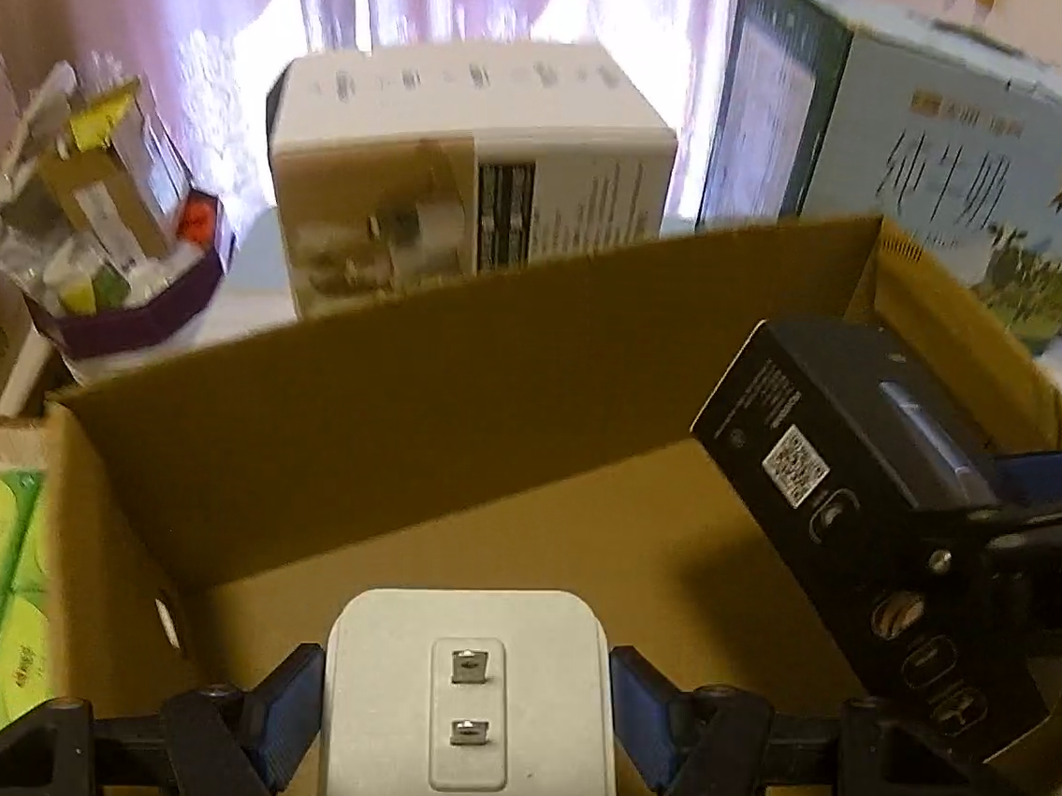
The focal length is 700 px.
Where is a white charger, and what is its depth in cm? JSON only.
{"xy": [464, 707], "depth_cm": 12.4}
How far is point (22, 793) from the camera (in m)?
0.061
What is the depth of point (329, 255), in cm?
29.6
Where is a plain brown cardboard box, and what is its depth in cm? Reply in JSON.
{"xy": [489, 429], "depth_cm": 26.5}
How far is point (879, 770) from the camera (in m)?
0.069
